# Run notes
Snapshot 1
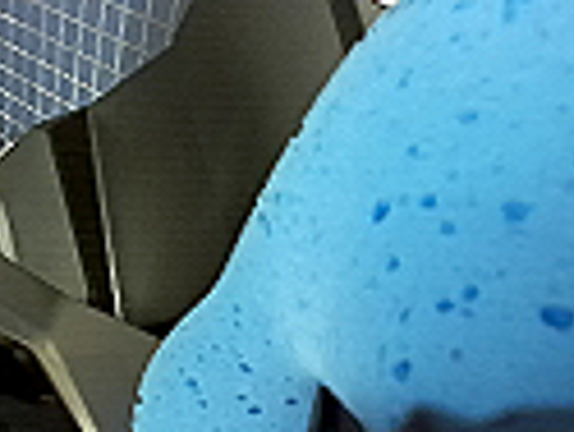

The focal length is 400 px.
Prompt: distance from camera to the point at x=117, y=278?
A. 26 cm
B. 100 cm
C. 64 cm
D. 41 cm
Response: D

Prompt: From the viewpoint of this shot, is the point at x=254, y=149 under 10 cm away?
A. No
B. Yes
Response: A

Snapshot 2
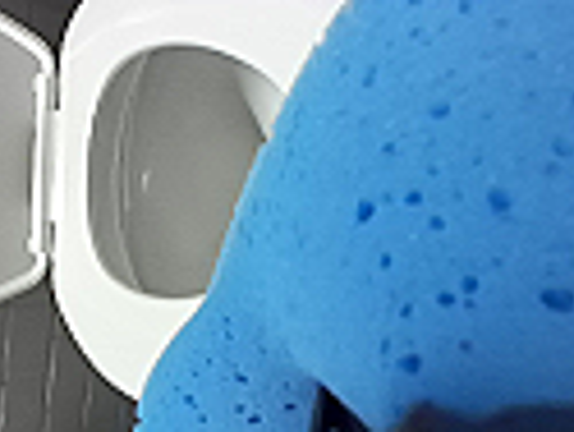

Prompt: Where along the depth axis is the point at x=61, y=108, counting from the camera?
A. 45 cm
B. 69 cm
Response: A

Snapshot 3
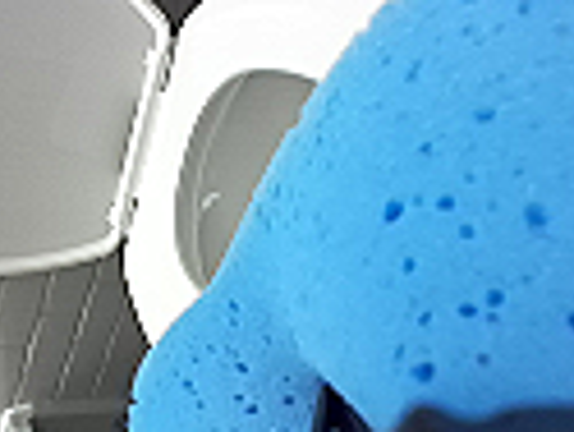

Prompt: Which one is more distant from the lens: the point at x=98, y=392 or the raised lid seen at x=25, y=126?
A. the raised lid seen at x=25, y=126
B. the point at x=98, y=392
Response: B

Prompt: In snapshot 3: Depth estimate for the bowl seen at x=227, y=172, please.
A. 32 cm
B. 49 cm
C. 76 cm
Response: B

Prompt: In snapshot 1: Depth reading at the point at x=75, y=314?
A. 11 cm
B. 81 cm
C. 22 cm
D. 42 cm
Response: C

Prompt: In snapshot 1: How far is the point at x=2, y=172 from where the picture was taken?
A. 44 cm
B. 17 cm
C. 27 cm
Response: A

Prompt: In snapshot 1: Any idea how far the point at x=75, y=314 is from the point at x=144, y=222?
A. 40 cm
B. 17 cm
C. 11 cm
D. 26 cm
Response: B

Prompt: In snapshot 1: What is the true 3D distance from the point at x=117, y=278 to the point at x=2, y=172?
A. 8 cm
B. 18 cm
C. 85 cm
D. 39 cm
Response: B

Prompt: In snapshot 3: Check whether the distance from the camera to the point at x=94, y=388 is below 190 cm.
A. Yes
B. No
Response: A

